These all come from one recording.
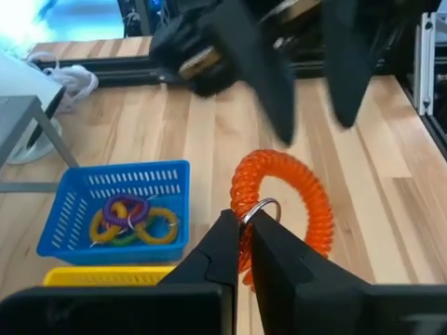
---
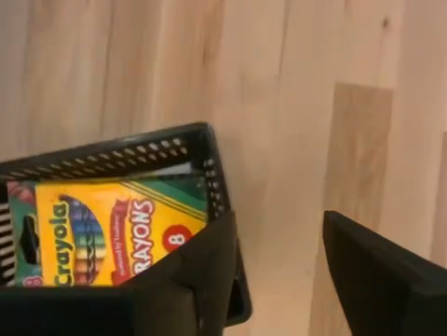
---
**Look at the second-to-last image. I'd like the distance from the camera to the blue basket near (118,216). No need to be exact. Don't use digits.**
Thirty-five centimetres

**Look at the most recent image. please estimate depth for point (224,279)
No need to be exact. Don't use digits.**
Eight centimetres

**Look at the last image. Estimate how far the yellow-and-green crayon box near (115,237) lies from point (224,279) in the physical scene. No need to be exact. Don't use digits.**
Twelve centimetres

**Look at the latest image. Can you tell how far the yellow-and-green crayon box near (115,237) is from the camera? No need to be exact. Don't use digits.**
Eighteen centimetres

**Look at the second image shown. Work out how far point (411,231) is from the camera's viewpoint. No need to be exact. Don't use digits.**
Twenty-two centimetres

